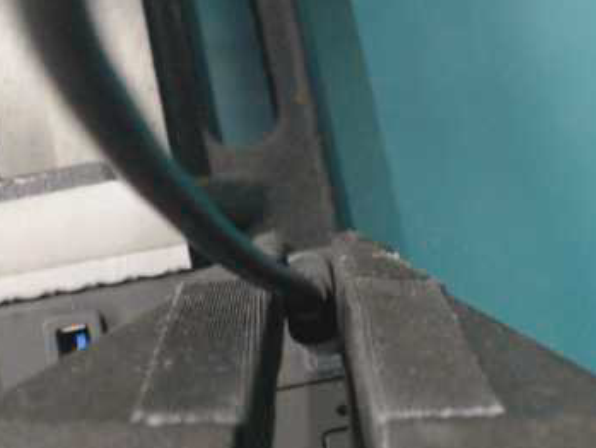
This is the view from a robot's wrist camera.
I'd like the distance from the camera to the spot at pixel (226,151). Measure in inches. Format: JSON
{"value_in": 9.4}
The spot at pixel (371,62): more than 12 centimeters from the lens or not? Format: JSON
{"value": true}
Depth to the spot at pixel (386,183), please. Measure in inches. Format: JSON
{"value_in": 9.8}
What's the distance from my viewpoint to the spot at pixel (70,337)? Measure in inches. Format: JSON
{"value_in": 7.3}
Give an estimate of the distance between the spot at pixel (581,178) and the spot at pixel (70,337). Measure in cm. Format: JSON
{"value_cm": 12.3}
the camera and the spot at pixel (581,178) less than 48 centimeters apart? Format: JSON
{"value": true}
